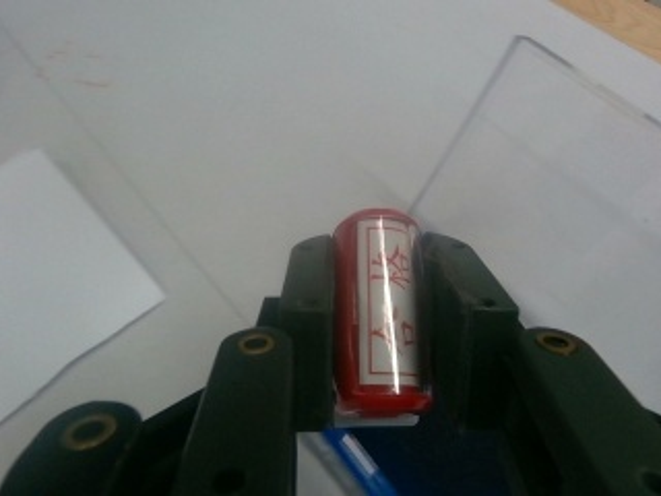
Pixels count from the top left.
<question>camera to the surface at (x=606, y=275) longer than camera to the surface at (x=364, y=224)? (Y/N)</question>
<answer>Y.</answer>
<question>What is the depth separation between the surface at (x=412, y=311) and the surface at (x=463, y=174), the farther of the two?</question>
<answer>About 14.0 cm.</answer>
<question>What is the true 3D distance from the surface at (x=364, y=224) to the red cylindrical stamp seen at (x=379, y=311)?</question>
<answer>About 1.9 cm.</answer>
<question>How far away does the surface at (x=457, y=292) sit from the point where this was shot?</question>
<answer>About 7.7 cm.</answer>
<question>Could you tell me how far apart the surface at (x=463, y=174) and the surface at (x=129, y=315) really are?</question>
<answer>About 17.0 cm.</answer>
